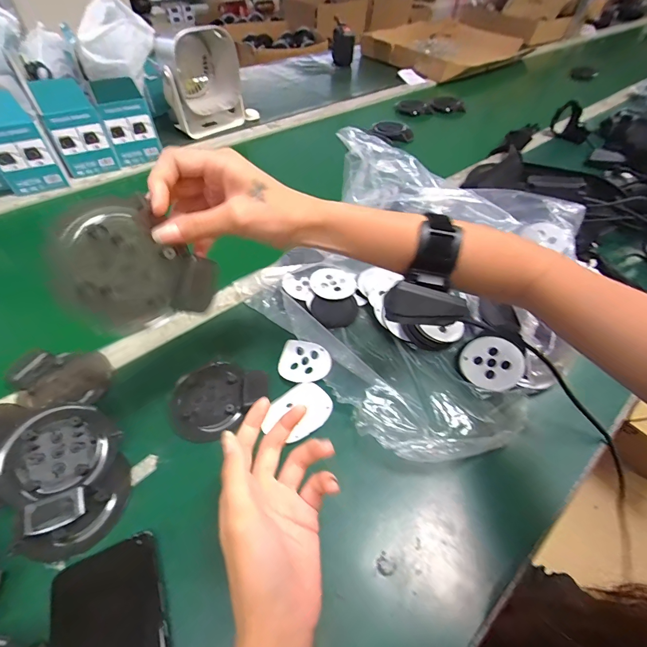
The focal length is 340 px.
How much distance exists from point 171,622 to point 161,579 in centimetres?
2.8

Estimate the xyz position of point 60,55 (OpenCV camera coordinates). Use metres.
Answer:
(-0.454, -0.462, 0.579)

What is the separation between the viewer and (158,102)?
2.650 feet

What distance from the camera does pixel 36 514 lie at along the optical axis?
265 millimetres

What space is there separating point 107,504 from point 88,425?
74 mm

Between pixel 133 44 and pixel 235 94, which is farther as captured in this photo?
pixel 235 94

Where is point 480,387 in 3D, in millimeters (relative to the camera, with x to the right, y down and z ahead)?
(171, 70, 366)

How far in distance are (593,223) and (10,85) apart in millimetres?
923

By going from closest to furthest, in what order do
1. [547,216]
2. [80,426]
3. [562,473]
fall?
[80,426] → [562,473] → [547,216]

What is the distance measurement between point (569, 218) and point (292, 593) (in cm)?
56.2

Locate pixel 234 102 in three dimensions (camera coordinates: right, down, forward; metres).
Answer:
(-0.207, -0.513, 0.779)

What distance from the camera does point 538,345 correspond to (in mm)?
371

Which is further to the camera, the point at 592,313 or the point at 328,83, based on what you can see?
the point at 328,83

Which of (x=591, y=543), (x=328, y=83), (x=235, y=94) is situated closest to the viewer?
(x=235, y=94)

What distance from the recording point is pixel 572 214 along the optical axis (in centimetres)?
48.4

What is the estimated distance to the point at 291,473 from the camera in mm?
252

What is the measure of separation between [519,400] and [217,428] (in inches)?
12.43

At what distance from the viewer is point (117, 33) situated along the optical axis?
553mm

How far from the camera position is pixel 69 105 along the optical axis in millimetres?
570

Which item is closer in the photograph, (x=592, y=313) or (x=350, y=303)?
(x=592, y=313)

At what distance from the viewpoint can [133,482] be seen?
308 mm

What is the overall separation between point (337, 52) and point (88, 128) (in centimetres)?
92.4

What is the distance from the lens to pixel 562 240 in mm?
489
